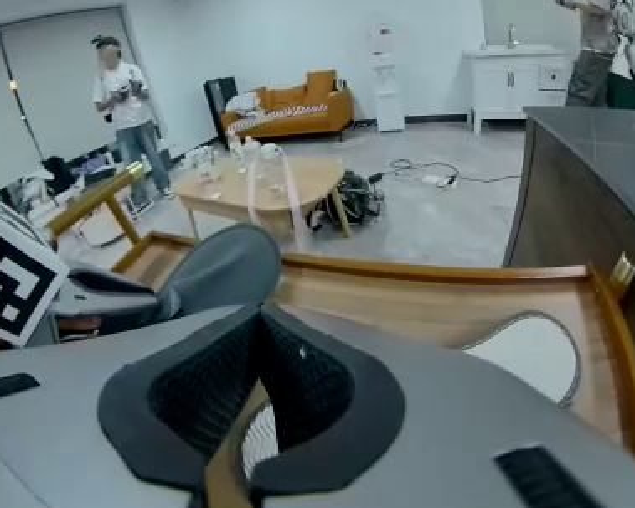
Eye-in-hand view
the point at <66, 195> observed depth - 1.86 m
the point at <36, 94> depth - 1.36 m
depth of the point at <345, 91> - 2.61 m
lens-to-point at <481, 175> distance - 1.62 m
